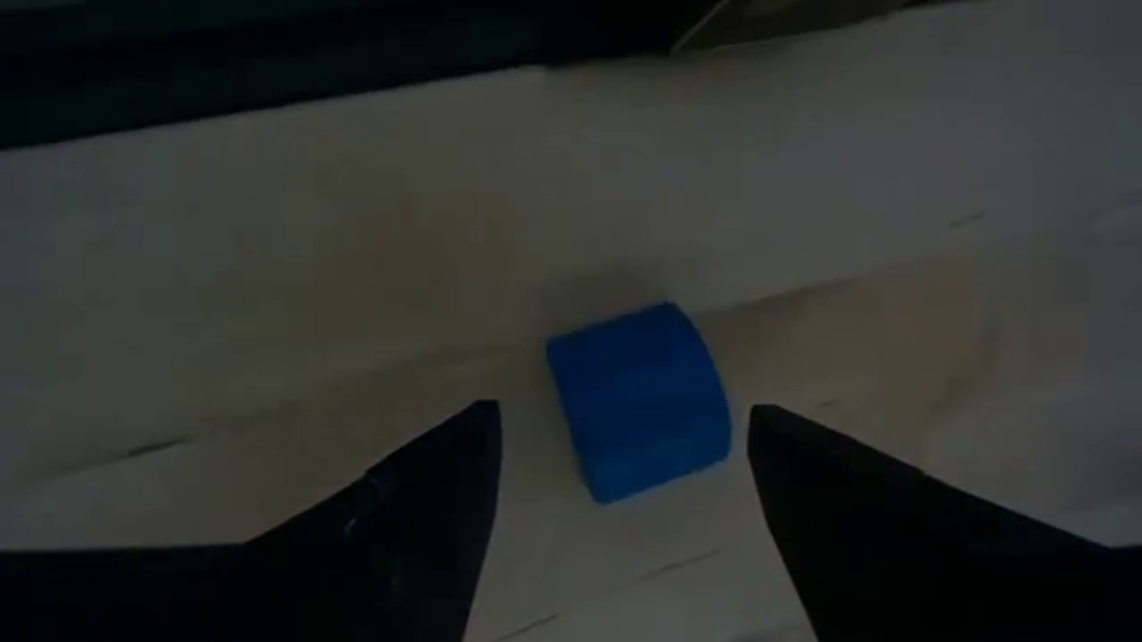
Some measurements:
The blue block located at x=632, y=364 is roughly 3.2 cm across.
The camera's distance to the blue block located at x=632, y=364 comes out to 12.1 cm.
